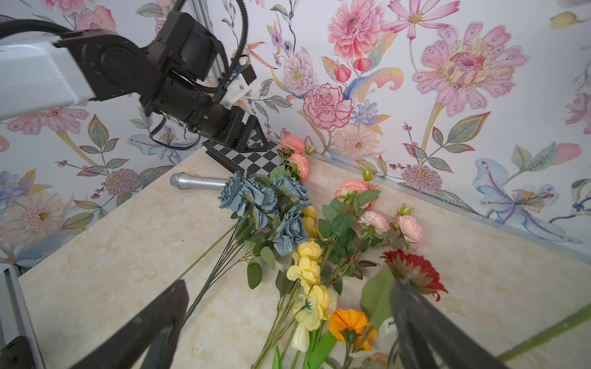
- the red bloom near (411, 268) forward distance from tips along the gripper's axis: 19.6 cm
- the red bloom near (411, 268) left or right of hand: right
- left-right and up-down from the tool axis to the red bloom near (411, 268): right by 21.3 cm, down by 20.7 cm
